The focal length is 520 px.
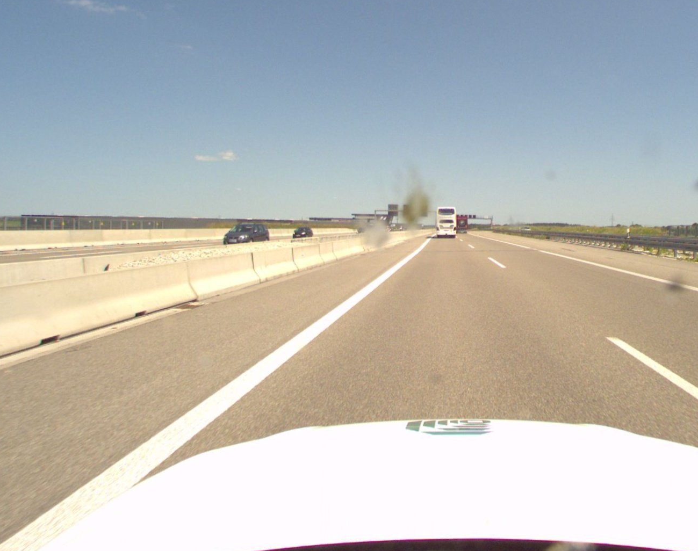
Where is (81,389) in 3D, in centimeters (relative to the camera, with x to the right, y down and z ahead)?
(-244, 103, 561)

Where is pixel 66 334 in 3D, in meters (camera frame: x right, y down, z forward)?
(-3.78, 0.76, 8.16)

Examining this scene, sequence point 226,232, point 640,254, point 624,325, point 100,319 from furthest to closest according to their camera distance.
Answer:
point 226,232
point 640,254
point 100,319
point 624,325

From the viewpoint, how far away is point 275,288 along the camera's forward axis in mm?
13901

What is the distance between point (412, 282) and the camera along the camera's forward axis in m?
14.4

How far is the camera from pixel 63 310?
8.34 meters

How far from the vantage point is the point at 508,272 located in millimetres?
16607

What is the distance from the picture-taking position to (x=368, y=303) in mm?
10748

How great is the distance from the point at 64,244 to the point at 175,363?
118 ft

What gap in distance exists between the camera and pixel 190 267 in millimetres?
11904

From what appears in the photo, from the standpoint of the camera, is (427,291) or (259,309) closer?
(259,309)

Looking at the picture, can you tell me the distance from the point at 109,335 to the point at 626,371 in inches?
279

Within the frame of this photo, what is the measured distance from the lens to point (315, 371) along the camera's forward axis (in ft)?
19.3

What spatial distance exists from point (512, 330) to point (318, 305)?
4255 millimetres

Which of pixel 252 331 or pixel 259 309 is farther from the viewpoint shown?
pixel 259 309

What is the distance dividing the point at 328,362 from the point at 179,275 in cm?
622

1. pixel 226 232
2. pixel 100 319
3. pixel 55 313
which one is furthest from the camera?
pixel 226 232

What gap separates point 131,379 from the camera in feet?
19.4

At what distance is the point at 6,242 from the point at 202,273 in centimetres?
2715

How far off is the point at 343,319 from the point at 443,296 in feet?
10.5

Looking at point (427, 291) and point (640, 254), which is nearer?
point (427, 291)

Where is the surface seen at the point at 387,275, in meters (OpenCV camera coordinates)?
(1.32, -0.02, 16.76)

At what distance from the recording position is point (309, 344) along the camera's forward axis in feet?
23.5
